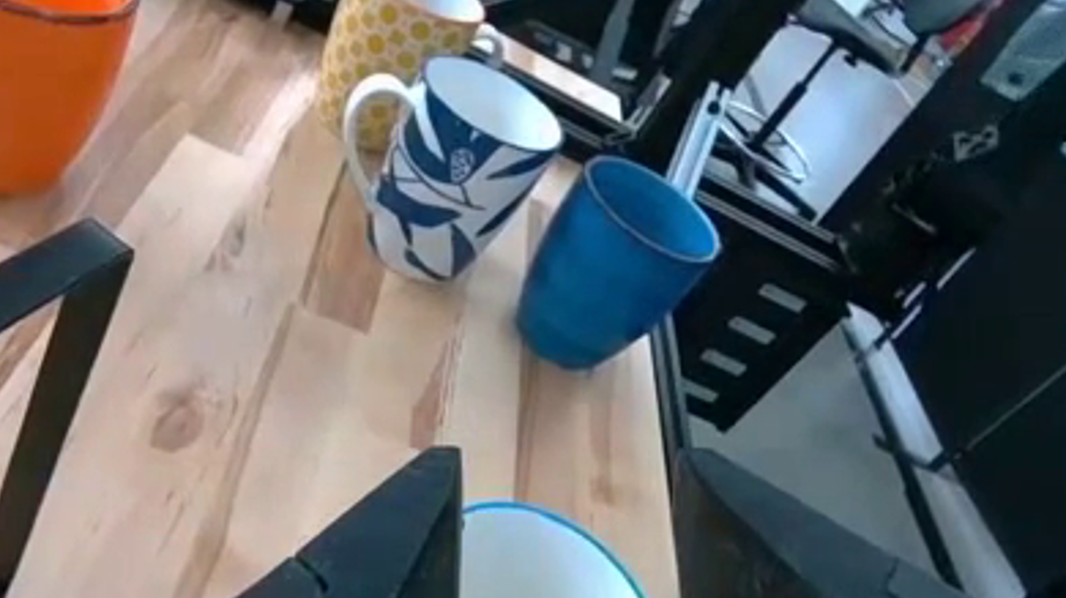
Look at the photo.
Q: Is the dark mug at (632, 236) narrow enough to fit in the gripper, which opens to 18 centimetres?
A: Yes
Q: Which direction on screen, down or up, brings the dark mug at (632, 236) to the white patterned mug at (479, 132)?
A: Up
